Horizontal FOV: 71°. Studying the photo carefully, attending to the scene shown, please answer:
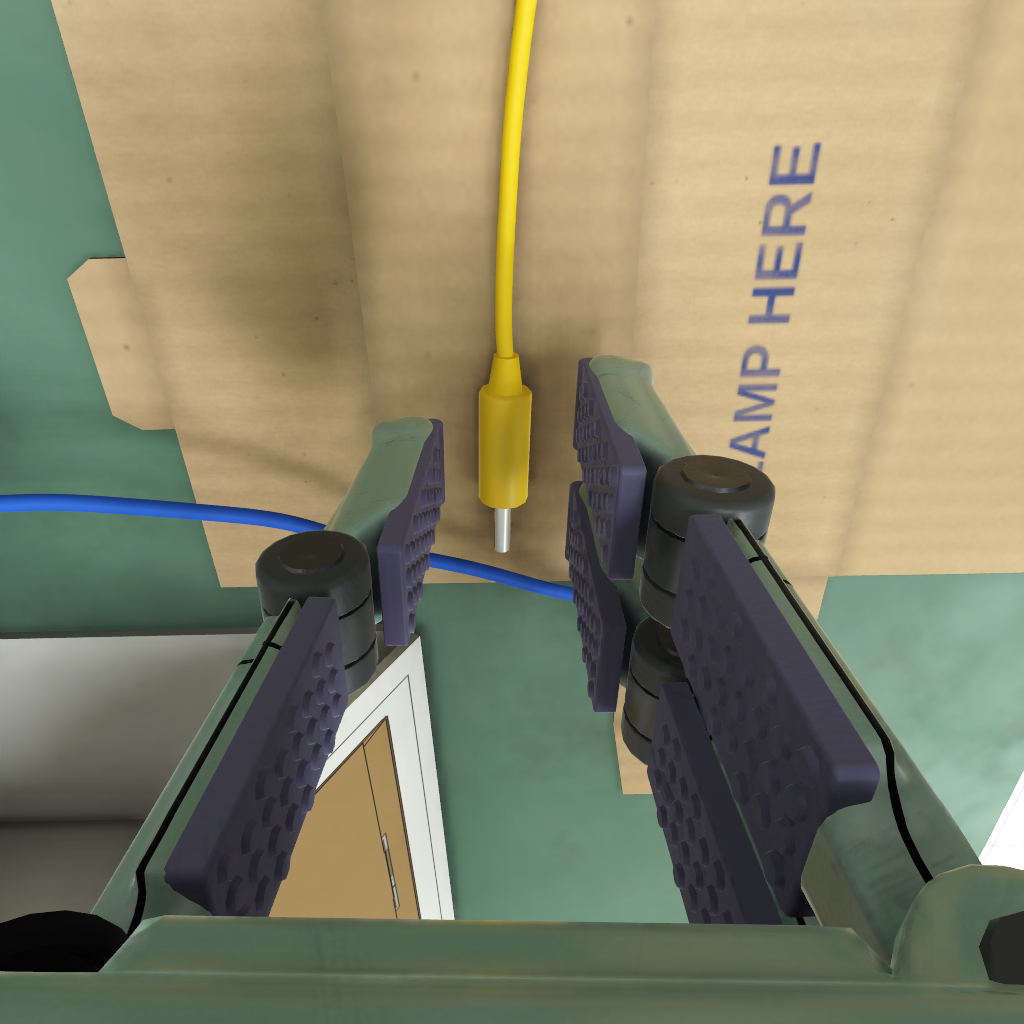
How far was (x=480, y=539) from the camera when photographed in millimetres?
192

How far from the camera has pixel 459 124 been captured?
0.141m

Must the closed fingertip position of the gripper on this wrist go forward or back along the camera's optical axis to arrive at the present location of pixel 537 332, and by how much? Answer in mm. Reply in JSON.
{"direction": "forward", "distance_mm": 32}

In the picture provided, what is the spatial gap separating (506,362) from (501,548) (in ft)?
0.163

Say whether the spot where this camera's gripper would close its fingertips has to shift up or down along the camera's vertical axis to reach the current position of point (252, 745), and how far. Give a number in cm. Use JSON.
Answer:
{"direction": "down", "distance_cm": 2.4}

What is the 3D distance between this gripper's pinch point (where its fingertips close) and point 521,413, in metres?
0.037

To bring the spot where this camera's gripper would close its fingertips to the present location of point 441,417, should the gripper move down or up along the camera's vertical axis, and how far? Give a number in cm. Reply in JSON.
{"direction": "up", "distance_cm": 2.1}

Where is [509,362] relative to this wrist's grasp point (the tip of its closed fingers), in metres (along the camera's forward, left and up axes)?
(0.027, 0.000, 0.031)

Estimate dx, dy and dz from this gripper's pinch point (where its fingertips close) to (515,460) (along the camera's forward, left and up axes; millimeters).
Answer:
(36, -2, 10)

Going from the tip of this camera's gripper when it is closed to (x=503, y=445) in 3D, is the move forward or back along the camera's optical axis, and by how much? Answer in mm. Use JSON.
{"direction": "forward", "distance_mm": 33}

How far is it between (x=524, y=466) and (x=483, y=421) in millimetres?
15

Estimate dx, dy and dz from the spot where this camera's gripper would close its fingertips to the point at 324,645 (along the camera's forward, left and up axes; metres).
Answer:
(-0.044, 0.022, -0.017)

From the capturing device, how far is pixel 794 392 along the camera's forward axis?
0.558 ft

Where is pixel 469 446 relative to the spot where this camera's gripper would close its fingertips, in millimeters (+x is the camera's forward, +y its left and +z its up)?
(47, 10, 15)

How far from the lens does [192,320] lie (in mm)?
161

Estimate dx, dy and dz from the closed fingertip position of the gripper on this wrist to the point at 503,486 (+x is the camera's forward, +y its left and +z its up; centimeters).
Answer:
(3.9, 0.1, 0.5)

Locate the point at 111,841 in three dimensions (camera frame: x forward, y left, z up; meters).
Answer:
(0.243, 0.135, -0.111)

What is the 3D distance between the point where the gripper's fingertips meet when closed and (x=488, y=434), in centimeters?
3.8

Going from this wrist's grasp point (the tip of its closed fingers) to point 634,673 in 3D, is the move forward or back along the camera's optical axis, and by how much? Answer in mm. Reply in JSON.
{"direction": "back", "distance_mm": 27}
